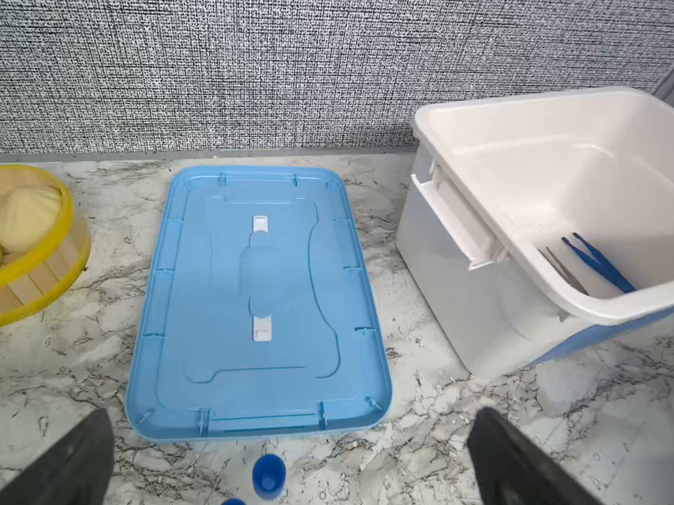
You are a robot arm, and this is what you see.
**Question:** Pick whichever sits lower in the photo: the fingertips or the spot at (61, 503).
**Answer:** the spot at (61, 503)

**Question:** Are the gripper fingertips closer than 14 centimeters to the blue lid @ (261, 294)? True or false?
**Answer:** false

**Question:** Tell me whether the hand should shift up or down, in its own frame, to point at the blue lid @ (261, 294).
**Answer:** down

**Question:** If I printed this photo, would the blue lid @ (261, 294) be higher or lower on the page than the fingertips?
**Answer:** higher

